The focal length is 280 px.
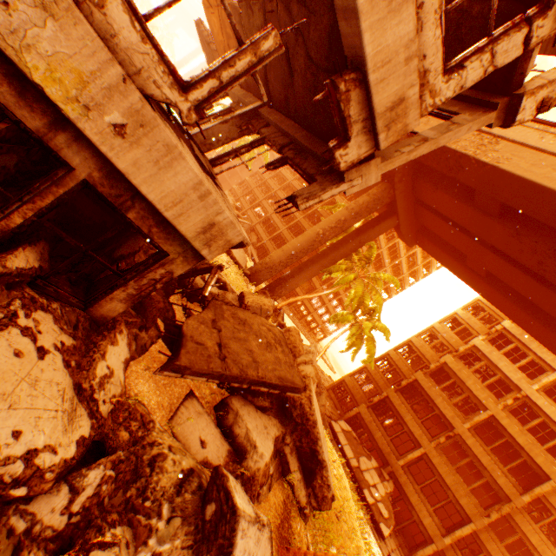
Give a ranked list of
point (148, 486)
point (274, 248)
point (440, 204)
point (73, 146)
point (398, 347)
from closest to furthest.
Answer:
point (73, 146), point (148, 486), point (440, 204), point (398, 347), point (274, 248)

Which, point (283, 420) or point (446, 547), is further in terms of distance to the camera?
point (446, 547)

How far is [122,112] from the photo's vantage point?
2.73 meters

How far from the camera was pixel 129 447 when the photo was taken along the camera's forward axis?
11.8 feet

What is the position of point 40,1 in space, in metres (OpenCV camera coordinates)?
(-1.82, -2.12, 2.12)

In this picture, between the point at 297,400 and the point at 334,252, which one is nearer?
the point at 297,400

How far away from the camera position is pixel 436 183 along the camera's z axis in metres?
19.5

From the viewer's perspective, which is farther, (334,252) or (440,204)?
(334,252)

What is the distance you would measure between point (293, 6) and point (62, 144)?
415cm

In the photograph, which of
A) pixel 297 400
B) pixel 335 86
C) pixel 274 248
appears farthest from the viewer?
pixel 274 248

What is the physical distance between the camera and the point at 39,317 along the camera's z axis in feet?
10.8

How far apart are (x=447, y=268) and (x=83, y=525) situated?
27.2 metres

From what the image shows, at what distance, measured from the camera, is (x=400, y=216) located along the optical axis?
23.6 m

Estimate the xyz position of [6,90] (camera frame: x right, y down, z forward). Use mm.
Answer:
(-2392, -1649, 2449)

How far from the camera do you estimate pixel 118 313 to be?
4.41 metres

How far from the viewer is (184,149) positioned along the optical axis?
3.42 metres

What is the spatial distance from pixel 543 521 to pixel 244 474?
29.5 metres

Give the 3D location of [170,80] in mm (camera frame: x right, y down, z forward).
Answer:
(-1076, -1981, 2787)

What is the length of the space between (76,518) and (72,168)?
3.74 metres

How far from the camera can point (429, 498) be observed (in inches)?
1238

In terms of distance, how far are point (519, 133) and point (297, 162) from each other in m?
15.4

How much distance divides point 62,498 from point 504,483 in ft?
89.9

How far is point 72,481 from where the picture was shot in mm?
2949
